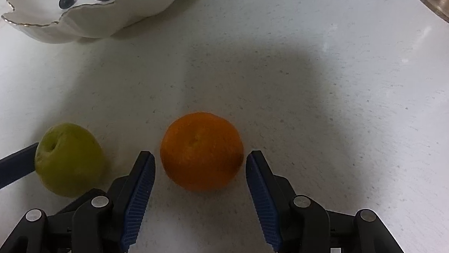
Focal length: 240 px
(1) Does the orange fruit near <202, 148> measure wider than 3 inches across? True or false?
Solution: false
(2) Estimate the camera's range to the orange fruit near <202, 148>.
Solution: 11.3 centimeters
